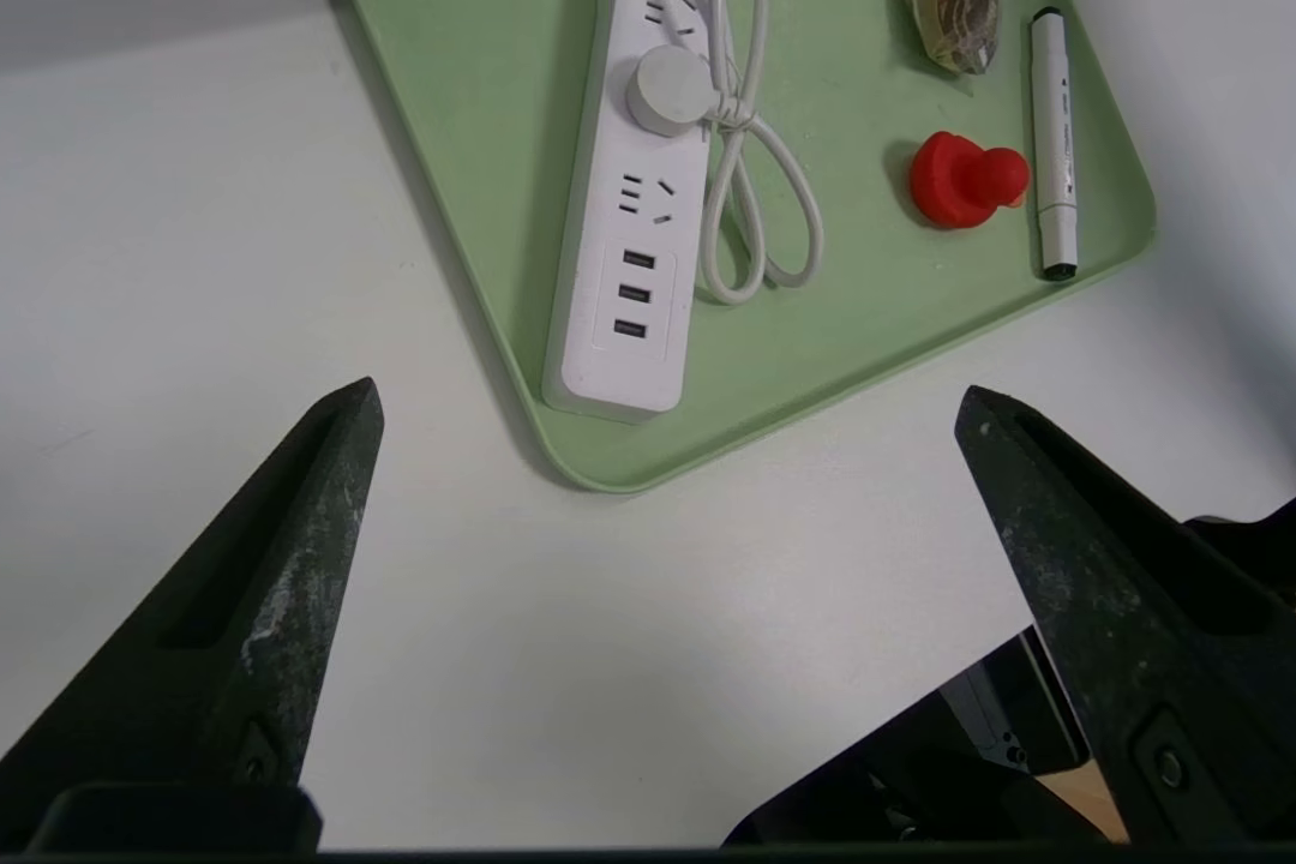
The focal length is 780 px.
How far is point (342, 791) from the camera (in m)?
0.27
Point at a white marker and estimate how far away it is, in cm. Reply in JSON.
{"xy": [1053, 138], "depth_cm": 40.4}
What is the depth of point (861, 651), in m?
0.34
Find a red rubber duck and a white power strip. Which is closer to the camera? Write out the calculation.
Red rubber duck: pixel (961, 180), depth ≈ 36.5 cm
White power strip: pixel (637, 228), depth ≈ 29.8 cm
Depths: 29.8 < 36.5
Closer: white power strip
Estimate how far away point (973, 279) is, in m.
0.39
